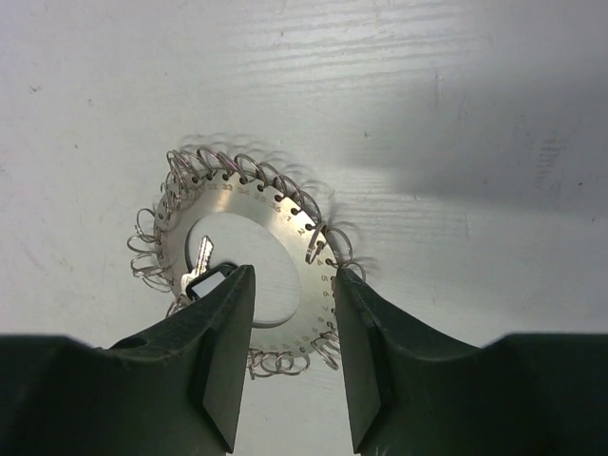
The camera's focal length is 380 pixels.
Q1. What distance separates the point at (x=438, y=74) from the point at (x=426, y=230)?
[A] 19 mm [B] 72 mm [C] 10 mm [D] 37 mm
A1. B

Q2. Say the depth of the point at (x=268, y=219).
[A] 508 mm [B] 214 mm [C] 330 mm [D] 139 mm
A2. B

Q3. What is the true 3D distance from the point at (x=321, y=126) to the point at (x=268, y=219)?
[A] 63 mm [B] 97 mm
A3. A

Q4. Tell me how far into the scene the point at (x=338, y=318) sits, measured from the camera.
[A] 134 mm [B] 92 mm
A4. A

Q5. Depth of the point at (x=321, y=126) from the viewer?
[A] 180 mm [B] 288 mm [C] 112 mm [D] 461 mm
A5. A

